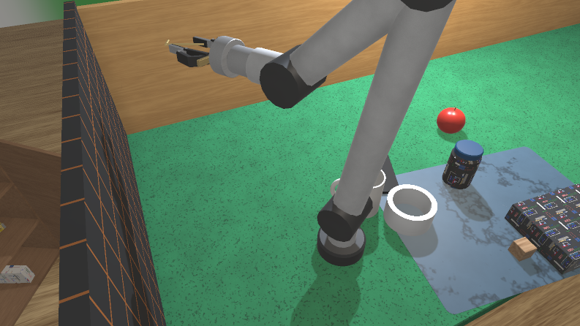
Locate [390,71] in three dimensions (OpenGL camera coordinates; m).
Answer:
(0.112, 0.101, -0.394)

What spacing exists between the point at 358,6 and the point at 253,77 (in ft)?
0.667

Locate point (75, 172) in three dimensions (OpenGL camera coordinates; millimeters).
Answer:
(-214, -9, -359)

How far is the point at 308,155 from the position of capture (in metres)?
0.895

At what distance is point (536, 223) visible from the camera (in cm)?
66.9

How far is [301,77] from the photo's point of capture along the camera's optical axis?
0.482 meters

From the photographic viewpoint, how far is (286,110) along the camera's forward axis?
104.7 centimetres

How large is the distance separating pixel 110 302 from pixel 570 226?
768 millimetres

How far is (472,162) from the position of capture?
74.2 centimetres

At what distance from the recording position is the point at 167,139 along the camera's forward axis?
3.117ft

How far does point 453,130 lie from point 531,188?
0.740 ft

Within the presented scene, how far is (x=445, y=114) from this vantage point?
0.923m

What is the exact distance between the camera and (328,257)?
0.649 meters

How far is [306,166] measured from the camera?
864 mm

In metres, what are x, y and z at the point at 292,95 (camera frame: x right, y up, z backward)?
(0.004, 0.093, -0.494)

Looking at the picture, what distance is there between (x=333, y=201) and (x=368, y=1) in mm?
323

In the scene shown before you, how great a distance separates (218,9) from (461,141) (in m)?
0.639
